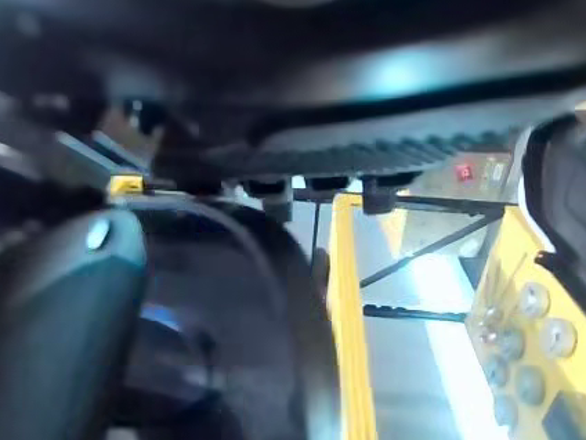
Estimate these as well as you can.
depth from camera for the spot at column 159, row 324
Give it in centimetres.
9.7 centimetres
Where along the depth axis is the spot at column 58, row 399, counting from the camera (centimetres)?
5.5 centimetres
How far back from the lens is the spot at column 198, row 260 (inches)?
3.7 inches
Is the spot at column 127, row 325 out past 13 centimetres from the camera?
no
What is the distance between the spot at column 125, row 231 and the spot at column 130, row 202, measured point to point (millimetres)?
30 millimetres
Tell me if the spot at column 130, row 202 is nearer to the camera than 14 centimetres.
yes
